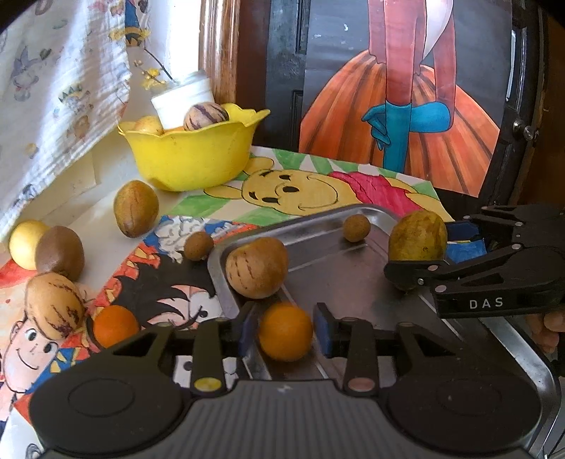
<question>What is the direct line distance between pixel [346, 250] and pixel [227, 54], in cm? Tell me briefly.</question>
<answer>The actual distance between pixel [346, 250] and pixel [227, 54] is close to 39.6cm.</answer>
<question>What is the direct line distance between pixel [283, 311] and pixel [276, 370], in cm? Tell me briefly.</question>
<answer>The actual distance between pixel [283, 311] and pixel [276, 370] is close to 3.7cm.</answer>
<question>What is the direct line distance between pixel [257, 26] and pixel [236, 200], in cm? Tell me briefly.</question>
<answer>The actual distance between pixel [257, 26] and pixel [236, 200] is close to 42.3cm.</answer>
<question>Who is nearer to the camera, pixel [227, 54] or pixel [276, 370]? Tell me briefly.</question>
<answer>Of pixel [227, 54] and pixel [276, 370], the lower depth value goes to pixel [276, 370].</answer>
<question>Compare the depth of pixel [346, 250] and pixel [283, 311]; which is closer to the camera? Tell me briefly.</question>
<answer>Between pixel [346, 250] and pixel [283, 311], the one closer to the camera is pixel [283, 311].</answer>
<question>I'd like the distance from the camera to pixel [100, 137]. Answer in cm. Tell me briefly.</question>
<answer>In camera coordinates, pixel [100, 137] has a depth of 26.3cm.</answer>
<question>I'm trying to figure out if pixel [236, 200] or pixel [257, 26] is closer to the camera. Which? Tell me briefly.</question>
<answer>From the camera's viewpoint, the closer of pixel [236, 200] and pixel [257, 26] is pixel [236, 200].</answer>
